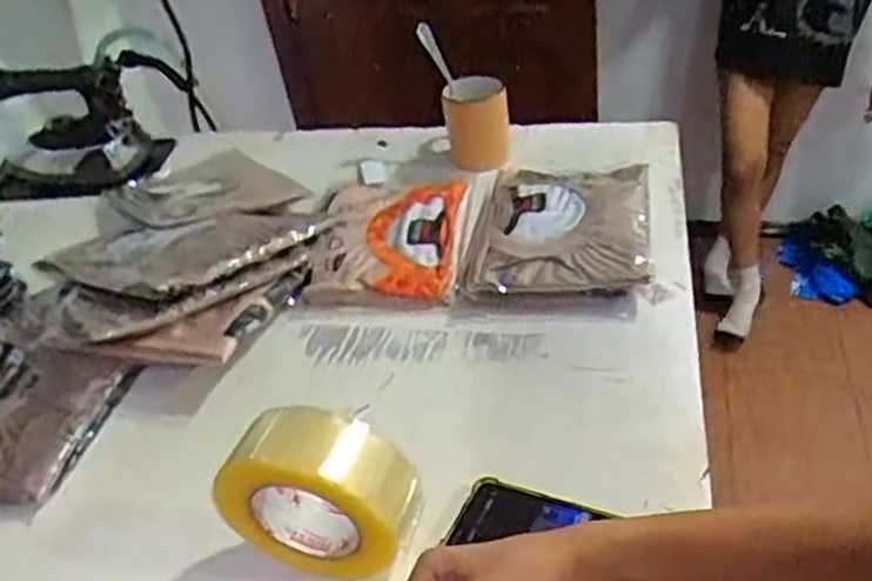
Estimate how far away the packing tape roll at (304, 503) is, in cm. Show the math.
Opposite edges: (236, 443), (404, 540)
True size ≈ 13.6 cm
Apparent size = √((404 - 236)² + (540 - 443)²) = 194 px
Focal length ≈ 790 px
Distance from the camera = focal length · true size / apparent size = 790 · 13.6 / 194 = 55.4 cm
